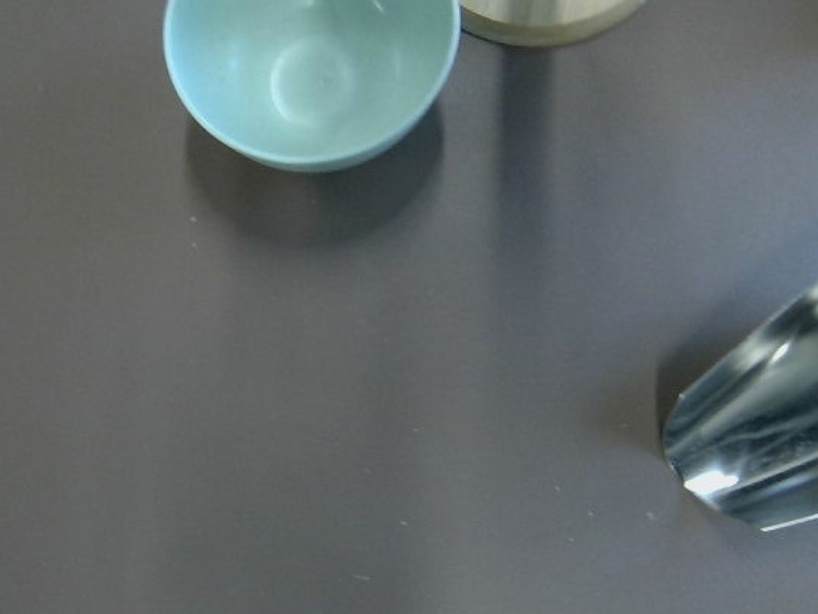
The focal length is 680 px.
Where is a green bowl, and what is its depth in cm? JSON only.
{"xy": [307, 68], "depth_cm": 35.3}
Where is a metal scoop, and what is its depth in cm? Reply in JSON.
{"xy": [743, 433], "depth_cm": 30.3}
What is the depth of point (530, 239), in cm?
34.2
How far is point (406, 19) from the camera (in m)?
0.33
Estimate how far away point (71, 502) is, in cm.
33.7
